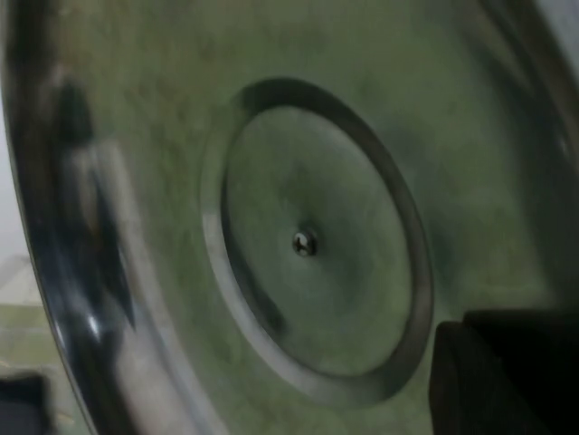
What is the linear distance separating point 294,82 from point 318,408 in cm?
10.5

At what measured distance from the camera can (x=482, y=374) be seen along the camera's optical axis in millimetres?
88

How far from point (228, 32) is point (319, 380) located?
0.378ft

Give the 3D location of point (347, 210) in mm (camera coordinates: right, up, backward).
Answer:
(18, 4, -161)

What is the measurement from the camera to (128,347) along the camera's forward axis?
0.730 feet

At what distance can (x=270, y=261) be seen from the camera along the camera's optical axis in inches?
7.79

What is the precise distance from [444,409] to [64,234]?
0.569 feet

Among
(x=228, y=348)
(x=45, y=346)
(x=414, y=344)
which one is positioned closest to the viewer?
(x=414, y=344)

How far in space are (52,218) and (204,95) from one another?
84mm

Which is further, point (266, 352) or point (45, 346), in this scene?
point (45, 346)

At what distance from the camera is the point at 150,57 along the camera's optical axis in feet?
0.618

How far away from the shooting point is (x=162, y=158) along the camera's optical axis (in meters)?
0.212

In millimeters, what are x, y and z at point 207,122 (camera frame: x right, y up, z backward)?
(-28, 36, -194)

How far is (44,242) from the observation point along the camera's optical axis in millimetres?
220

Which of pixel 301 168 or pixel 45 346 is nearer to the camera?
pixel 301 168

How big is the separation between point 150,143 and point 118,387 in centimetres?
9.7

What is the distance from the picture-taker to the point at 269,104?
0.174 metres

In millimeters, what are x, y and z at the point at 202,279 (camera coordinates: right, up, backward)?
(-34, -22, -222)

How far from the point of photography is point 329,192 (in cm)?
16.5

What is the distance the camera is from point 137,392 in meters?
0.217

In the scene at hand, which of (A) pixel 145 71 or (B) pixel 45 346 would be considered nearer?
(A) pixel 145 71

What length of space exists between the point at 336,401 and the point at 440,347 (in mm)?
78

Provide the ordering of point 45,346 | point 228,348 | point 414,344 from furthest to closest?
1. point 45,346
2. point 228,348
3. point 414,344
